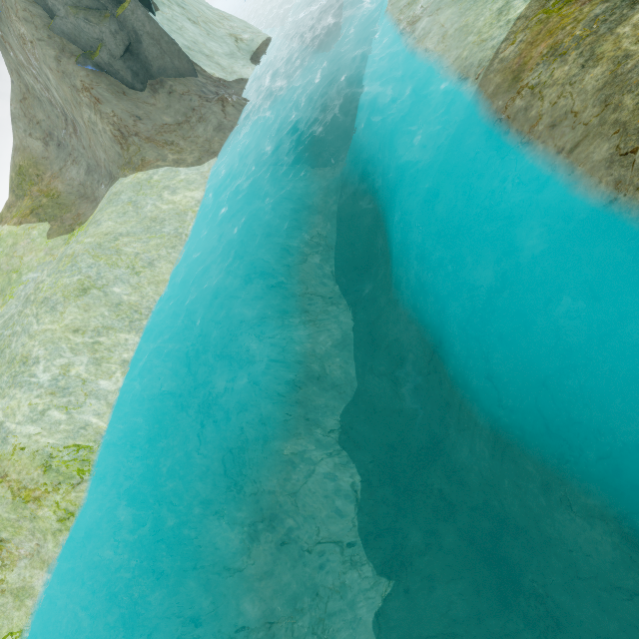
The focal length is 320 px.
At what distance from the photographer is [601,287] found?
5852 mm

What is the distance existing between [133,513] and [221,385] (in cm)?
541

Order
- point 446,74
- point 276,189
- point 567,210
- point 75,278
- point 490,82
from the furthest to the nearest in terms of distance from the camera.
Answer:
point 276,189 → point 75,278 → point 446,74 → point 490,82 → point 567,210

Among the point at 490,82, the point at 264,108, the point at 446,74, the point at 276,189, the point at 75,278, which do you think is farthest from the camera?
the point at 264,108

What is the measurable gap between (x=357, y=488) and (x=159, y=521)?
7.56 metres

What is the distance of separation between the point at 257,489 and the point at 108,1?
99.5ft

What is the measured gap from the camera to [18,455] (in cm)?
1220

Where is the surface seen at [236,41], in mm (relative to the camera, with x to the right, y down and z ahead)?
(-7396, -24668, 28344)

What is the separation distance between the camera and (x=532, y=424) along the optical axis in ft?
24.6

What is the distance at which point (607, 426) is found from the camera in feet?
20.3

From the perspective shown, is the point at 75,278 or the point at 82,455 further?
the point at 75,278

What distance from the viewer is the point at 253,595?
1079 cm

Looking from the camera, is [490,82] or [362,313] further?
[362,313]

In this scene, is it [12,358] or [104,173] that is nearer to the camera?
[12,358]

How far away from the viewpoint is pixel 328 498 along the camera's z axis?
1246 centimetres

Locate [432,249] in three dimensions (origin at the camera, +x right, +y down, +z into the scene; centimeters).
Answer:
(336, -209, 947)

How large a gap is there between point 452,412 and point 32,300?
65.6ft

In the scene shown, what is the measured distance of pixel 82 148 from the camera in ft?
82.3

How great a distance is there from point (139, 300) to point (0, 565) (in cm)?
1094

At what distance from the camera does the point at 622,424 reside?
5969 millimetres

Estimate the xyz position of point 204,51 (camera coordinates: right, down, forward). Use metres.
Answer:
(-9.57, -22.25, 26.52)

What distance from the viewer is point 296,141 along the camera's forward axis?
24312mm

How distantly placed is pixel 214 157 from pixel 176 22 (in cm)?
1417
